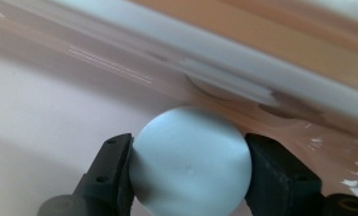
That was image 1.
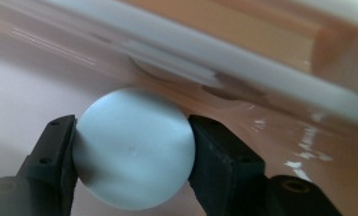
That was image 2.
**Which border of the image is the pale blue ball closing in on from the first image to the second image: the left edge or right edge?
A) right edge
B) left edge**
B

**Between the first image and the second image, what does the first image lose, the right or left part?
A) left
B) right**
B

